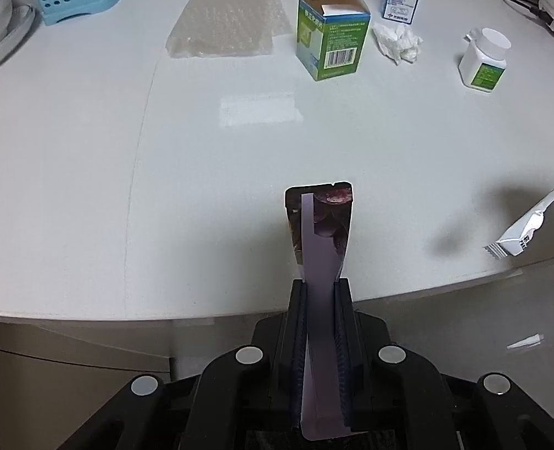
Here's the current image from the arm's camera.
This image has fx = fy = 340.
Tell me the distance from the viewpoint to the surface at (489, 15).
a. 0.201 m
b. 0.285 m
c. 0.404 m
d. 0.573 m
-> c
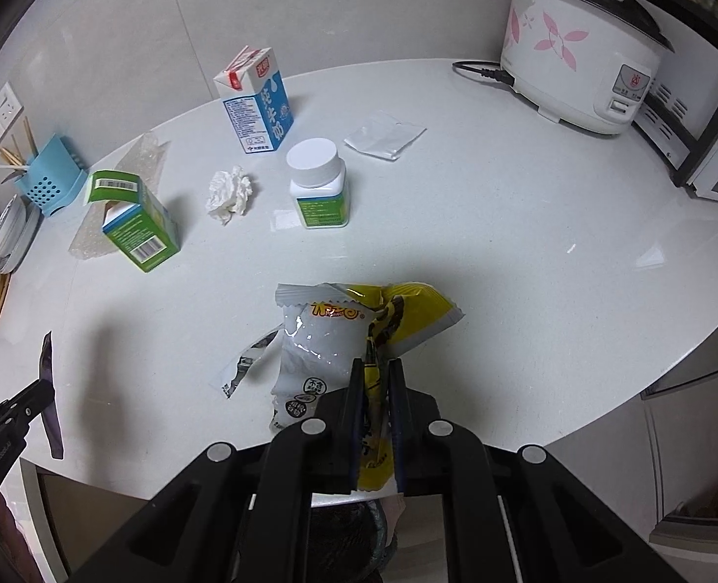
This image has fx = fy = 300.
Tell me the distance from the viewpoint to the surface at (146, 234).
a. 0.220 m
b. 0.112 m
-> a
